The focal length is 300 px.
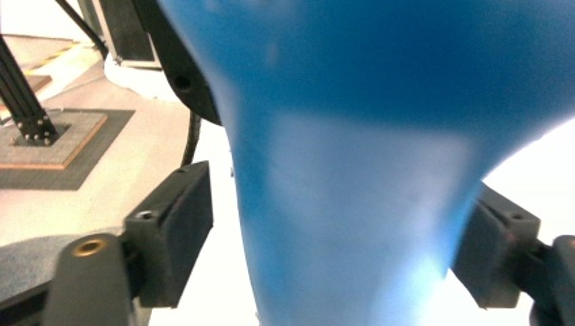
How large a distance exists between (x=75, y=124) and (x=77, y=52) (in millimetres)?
968

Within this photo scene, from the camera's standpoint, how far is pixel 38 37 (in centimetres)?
215.1

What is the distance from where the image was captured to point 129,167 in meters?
1.191

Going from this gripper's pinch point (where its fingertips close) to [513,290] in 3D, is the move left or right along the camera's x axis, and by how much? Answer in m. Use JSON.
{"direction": "right", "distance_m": 0.043}

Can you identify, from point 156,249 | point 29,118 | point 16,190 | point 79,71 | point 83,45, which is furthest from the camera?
point 83,45

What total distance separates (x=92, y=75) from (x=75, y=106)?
37.8 cm

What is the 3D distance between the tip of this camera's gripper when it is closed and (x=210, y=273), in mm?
122

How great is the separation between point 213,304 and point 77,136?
1417mm

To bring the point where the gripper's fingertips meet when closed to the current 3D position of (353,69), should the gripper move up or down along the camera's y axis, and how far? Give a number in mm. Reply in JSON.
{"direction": "up", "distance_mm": 22}

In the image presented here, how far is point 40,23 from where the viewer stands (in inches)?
80.41

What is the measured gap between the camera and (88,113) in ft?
4.665

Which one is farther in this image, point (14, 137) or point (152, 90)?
point (152, 90)

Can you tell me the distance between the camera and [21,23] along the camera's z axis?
2.044m

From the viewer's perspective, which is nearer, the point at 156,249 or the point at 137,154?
the point at 156,249

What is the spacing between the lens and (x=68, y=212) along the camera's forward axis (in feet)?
3.313

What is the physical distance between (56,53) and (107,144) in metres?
1.191

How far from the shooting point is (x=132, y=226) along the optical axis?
0.065 meters

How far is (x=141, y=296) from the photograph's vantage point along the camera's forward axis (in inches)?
2.59

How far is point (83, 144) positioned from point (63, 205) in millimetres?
338

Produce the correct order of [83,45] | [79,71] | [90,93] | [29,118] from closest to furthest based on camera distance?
1. [29,118]
2. [90,93]
3. [79,71]
4. [83,45]

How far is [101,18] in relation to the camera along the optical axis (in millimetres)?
1664

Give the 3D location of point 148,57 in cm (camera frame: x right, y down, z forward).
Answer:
(-85.5, -64.6, 180.9)

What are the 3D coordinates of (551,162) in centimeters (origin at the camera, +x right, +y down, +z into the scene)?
(27.5, 0.0, 30.4)

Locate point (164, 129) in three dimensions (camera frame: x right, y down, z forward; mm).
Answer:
(-590, -158, 1419)

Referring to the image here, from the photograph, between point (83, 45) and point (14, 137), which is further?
point (83, 45)

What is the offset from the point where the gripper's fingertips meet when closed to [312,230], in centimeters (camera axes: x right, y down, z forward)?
(-0.3, 1.0, -4.0)

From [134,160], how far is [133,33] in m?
0.928
